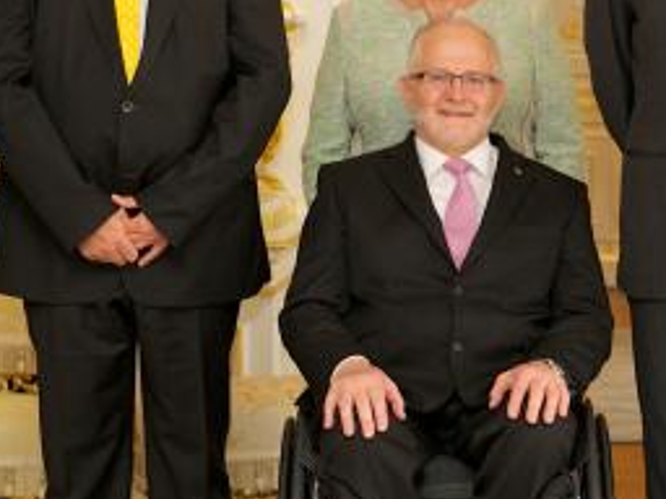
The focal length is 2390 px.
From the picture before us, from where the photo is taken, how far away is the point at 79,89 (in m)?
4.18

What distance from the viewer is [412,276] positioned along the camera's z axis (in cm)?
412

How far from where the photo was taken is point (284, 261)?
5.97 metres

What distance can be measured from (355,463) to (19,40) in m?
0.96

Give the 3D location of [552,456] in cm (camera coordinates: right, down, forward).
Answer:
(36, 34, 390)

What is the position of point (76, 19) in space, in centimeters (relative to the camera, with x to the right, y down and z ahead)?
(-44, -40, 418)

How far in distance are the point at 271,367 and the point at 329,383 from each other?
214 cm

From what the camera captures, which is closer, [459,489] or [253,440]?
[459,489]

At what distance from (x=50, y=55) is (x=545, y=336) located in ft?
3.22

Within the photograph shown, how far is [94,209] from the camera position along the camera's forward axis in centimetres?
409

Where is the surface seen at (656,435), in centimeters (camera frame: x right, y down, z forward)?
(57, 33, 420)

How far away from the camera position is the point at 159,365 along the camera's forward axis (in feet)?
13.8

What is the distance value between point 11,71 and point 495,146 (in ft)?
2.77

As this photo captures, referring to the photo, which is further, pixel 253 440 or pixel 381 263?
pixel 253 440

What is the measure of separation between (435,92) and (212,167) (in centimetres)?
40

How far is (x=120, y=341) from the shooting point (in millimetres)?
4247

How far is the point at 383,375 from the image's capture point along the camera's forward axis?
157 inches

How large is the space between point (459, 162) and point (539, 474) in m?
0.59

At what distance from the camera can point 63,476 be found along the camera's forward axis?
13.9 ft

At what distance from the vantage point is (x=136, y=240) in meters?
4.11
